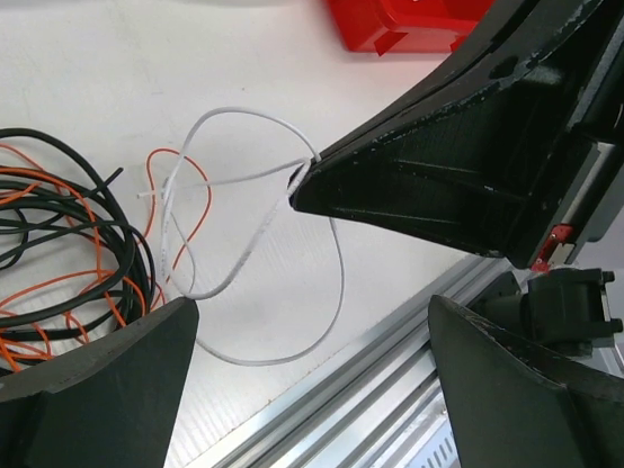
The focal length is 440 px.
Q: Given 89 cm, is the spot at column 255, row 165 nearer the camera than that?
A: Yep.
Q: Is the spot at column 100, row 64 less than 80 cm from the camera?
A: Yep.
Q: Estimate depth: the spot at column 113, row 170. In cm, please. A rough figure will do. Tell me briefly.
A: About 33 cm from the camera.
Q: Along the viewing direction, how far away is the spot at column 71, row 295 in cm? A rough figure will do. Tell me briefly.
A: The camera is 29 cm from the spot at column 71, row 295.
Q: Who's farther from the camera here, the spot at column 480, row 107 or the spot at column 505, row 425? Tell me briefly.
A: Probably the spot at column 480, row 107.
